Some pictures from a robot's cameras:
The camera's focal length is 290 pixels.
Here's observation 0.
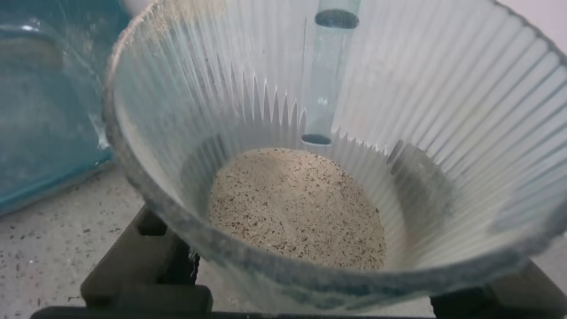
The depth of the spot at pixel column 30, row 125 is 213 millimetres.
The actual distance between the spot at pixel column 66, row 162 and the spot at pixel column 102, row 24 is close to 108 millimetres.
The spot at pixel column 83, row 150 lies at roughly 219 millimetres from the camera.
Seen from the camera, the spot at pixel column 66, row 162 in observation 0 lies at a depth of 211 millimetres.
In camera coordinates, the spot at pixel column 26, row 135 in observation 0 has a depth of 209 millimetres.
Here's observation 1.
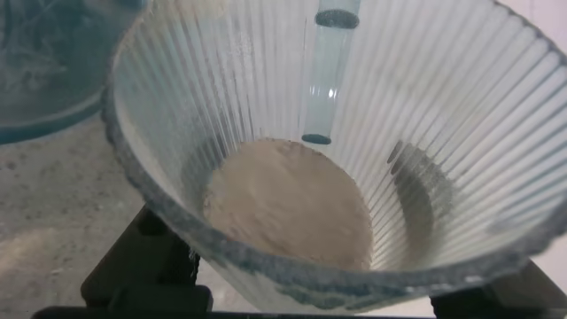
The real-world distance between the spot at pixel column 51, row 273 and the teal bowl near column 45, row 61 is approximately 118 millimetres.
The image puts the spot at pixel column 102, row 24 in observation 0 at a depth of 217 millimetres.
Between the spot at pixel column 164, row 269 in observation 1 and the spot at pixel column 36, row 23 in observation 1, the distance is 129 millimetres.
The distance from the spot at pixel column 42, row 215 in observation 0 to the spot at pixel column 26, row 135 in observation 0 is 63 millimetres.
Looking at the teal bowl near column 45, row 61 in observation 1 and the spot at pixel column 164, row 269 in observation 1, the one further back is the teal bowl near column 45, row 61 in observation 1.
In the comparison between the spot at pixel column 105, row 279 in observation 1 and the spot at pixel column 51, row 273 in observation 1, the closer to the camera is the spot at pixel column 105, row 279 in observation 1.
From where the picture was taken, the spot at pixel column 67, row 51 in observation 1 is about 120 millimetres away.
